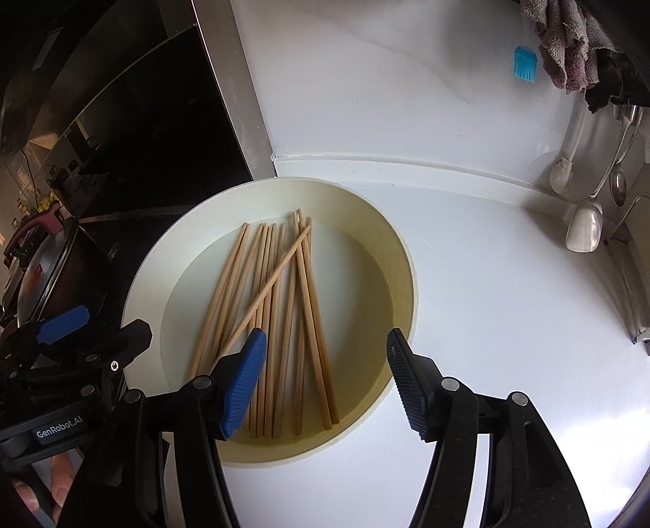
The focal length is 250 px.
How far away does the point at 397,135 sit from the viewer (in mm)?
302

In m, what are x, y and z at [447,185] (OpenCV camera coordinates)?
(0.186, -0.142, 0.334)

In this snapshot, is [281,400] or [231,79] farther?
[231,79]

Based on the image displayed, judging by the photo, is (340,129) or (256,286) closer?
(256,286)

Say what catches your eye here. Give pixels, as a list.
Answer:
- white spoon (583, 232)

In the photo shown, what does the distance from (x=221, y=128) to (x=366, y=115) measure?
0.193 m

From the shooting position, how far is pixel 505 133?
0.779 ft

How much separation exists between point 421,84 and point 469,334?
30.3cm

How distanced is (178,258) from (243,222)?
0.097 meters

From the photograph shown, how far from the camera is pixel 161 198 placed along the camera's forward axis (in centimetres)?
38.6

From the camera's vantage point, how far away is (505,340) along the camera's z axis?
214 mm

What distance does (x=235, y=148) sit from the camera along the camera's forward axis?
28.1 cm

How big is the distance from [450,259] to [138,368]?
36.4cm

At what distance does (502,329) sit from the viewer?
0.221m

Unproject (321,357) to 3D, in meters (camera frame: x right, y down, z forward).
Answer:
(-0.004, 0.069, 0.209)

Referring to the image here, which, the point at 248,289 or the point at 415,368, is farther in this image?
the point at 248,289

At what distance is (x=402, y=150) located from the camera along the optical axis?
320mm

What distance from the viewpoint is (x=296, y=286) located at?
25.2 cm
